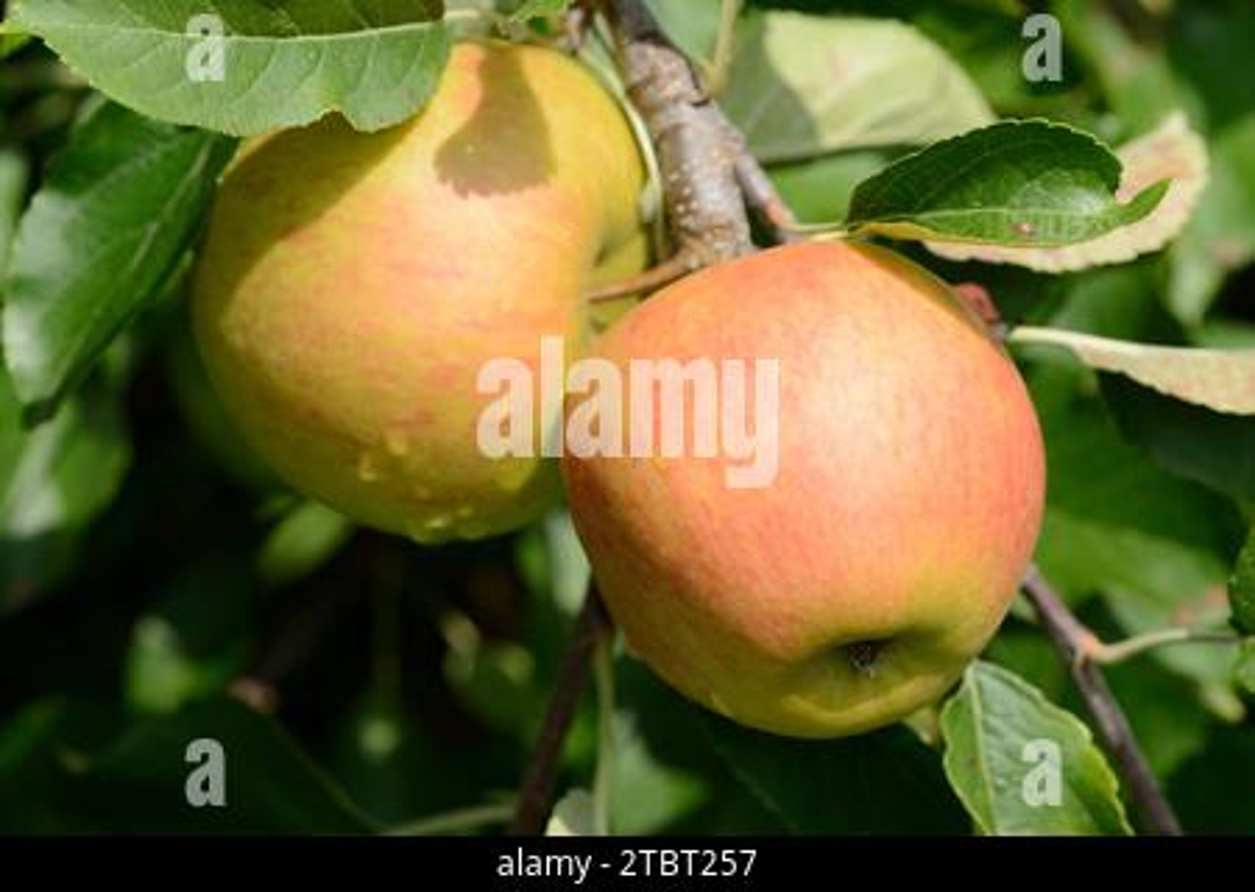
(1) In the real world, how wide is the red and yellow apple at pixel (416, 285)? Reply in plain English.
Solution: The width across the red and yellow apple at pixel (416, 285) works out to 7.7 cm.
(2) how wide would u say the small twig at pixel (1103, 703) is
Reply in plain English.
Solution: The real-world width of the small twig at pixel (1103, 703) is close to 0.5 cm.
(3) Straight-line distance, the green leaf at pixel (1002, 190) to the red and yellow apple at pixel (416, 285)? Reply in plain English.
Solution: A string stretched from the green leaf at pixel (1002, 190) to the red and yellow apple at pixel (416, 285) would measure 8.9 cm.
